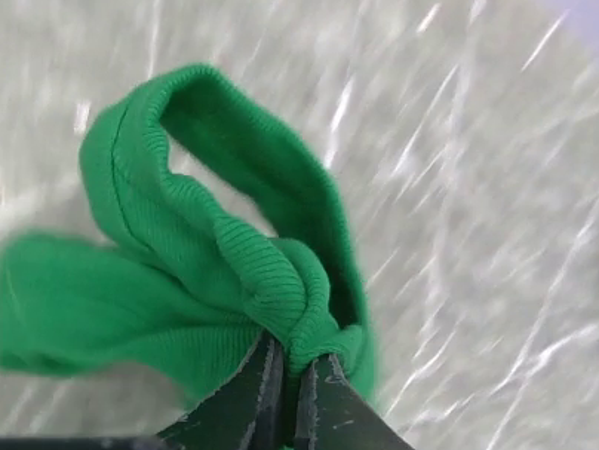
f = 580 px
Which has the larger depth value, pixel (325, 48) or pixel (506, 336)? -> Pixel (506, 336)
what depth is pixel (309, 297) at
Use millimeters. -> 141 millimeters
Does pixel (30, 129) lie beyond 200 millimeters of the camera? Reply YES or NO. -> YES
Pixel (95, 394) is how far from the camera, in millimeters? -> 310 millimeters
